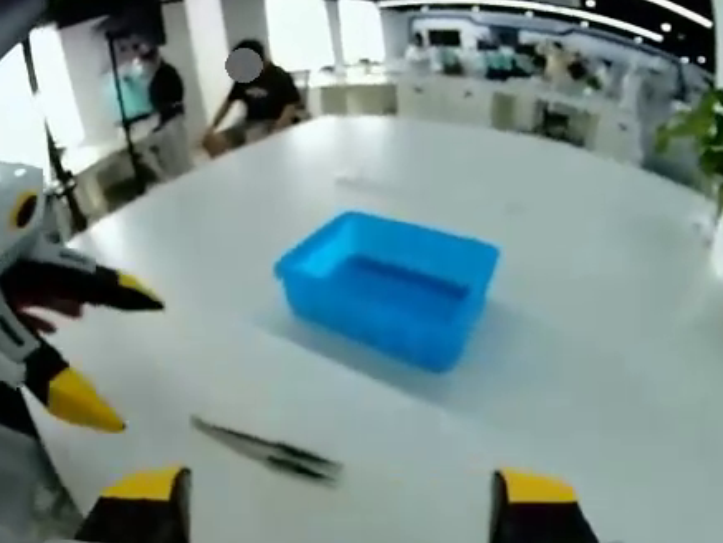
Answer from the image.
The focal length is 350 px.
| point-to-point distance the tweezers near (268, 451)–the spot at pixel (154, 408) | 11.4 cm |
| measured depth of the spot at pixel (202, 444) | 21.5 cm |
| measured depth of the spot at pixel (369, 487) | 18.9 cm |
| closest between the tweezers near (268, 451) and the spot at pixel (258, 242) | the tweezers near (268, 451) |
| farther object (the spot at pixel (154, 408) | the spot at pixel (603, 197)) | the spot at pixel (603, 197) |
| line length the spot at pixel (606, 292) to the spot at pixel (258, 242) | 43.5 cm |
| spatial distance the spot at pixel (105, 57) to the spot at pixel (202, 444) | 227.1 cm |
